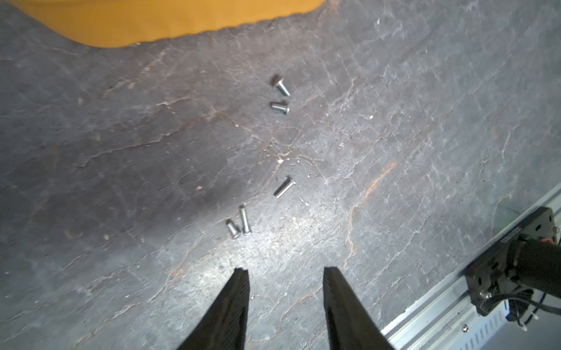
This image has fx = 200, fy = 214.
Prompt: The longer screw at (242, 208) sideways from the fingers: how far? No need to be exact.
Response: 3 cm left

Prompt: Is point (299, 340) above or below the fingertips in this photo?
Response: Below

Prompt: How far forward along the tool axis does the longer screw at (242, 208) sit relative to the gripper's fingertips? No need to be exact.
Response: 7 cm

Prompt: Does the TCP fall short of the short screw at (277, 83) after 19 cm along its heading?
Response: No

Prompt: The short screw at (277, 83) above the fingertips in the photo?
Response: Yes

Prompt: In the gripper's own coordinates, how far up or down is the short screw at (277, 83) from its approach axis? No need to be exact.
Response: 7 cm up

